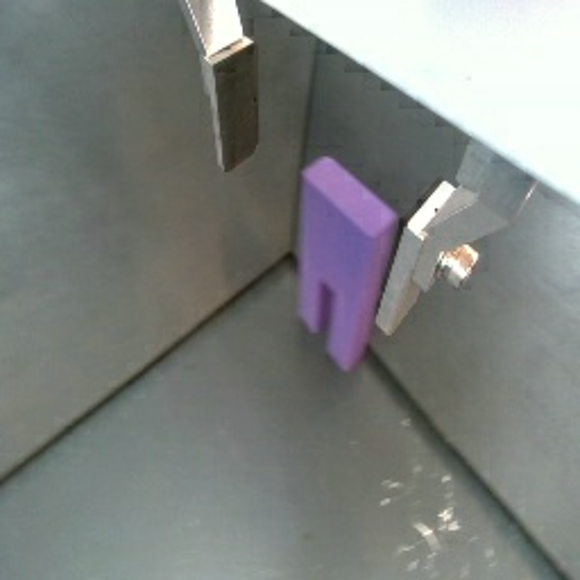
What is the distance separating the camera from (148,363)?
0.25m

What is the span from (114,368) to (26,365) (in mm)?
50

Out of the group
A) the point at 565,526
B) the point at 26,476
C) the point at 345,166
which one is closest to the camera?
the point at 565,526

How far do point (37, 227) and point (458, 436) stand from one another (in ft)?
0.90

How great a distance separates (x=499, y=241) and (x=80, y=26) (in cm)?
27.8

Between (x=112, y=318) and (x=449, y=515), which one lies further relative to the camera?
(x=112, y=318)

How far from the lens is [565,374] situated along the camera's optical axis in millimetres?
188

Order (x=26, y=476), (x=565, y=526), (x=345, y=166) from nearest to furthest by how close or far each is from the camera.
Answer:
(x=565, y=526)
(x=26, y=476)
(x=345, y=166)

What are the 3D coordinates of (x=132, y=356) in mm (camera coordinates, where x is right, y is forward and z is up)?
(-105, 246, -34)

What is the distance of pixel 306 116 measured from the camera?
300 mm

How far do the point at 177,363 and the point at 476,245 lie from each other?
21.0 cm

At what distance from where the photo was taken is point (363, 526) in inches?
8.09

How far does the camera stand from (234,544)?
0.20m

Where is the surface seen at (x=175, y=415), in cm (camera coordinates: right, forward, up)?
(-7.3, 24.0, -6.3)

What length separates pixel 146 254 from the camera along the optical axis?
0.25m

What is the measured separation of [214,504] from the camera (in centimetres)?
21.2

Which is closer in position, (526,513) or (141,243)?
(526,513)

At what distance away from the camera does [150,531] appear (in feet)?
0.67

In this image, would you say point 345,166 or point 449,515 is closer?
point 449,515

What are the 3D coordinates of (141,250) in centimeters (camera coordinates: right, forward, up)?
(-9.8, 24.4, 2.2)

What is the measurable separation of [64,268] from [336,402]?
18.9 cm

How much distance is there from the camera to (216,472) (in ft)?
0.73

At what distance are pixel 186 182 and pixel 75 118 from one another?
74mm
